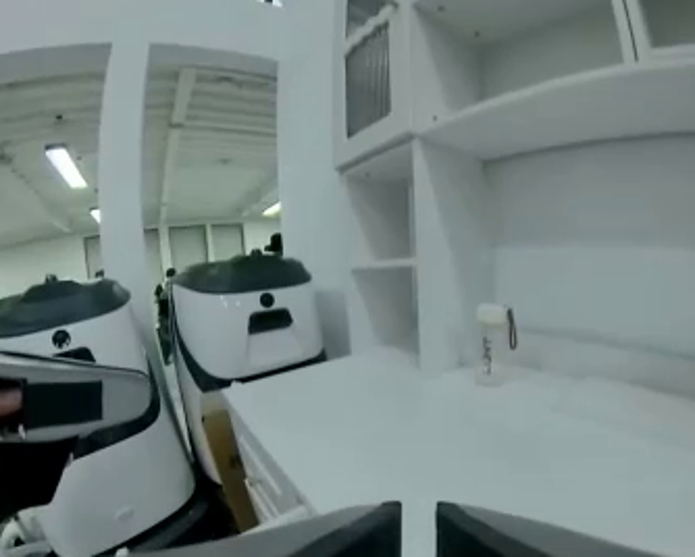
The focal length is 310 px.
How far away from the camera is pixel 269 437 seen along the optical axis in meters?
0.464

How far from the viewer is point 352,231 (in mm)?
883

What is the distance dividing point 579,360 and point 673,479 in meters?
0.382

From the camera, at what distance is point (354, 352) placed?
35.74 inches

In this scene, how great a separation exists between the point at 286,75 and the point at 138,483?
2199 mm

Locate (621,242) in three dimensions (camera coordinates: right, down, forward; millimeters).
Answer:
(529, -100, 488)

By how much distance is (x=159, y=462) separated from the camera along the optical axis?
977mm

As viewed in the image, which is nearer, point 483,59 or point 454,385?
point 454,385

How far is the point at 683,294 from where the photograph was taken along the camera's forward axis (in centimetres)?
38.0

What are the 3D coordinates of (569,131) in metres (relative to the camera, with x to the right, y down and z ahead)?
(0.408, -0.309, 0.510)

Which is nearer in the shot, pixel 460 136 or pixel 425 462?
pixel 425 462

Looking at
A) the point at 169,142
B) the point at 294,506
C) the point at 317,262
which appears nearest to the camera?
the point at 294,506

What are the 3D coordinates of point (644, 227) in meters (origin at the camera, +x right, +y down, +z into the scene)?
(0.552, -0.130, 0.449)

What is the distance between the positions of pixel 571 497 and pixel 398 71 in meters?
0.809

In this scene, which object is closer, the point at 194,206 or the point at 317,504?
the point at 317,504

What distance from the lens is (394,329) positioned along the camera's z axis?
37.85 inches

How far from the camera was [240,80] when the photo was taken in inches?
94.26

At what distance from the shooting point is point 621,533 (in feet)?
0.524

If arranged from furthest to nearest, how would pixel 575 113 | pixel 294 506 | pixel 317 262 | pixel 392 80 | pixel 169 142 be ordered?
pixel 169 142 > pixel 317 262 > pixel 392 80 > pixel 575 113 > pixel 294 506

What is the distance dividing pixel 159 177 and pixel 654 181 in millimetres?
5287

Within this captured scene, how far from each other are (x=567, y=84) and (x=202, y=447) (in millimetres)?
1543

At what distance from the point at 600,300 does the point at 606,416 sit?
267 millimetres

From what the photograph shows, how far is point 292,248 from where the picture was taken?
1926 mm
